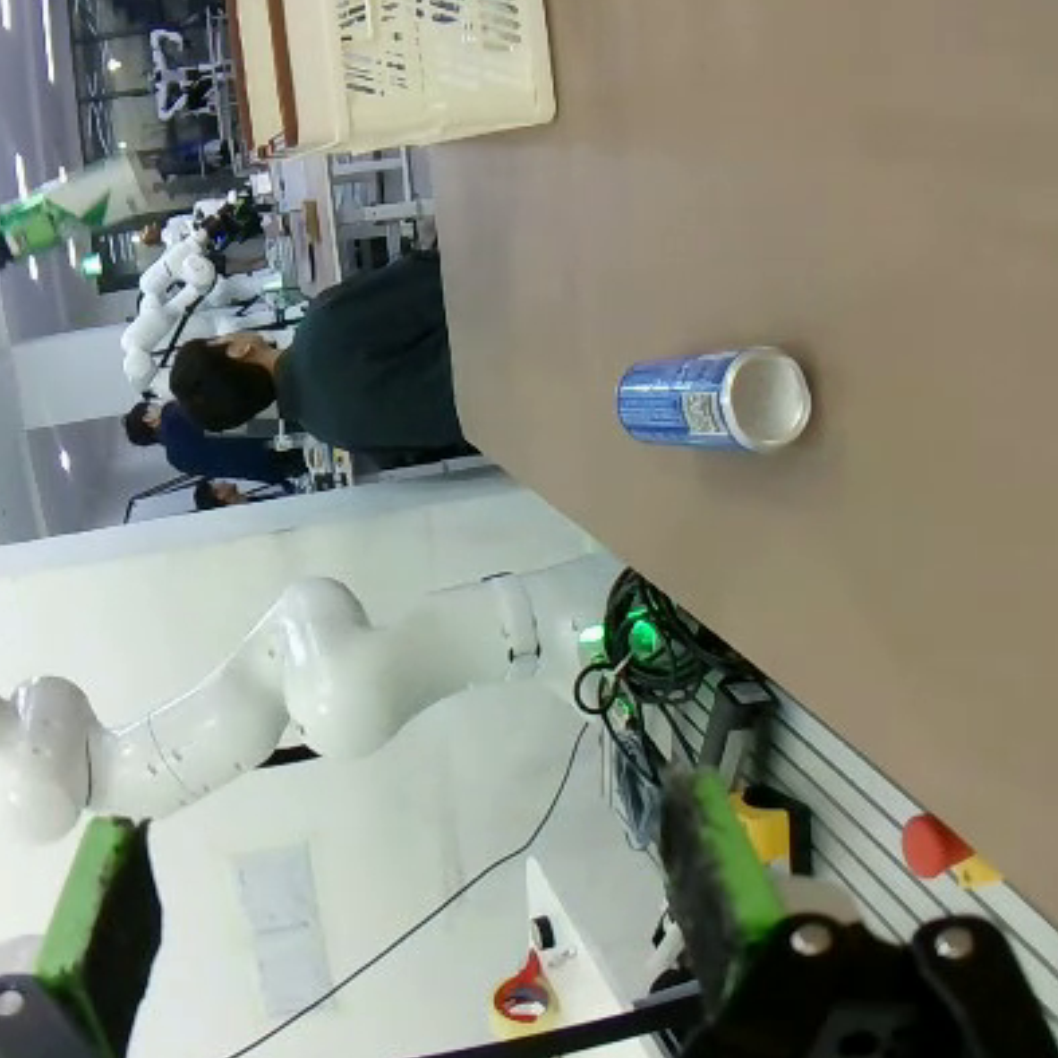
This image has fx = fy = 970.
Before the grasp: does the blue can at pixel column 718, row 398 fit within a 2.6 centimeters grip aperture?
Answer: no
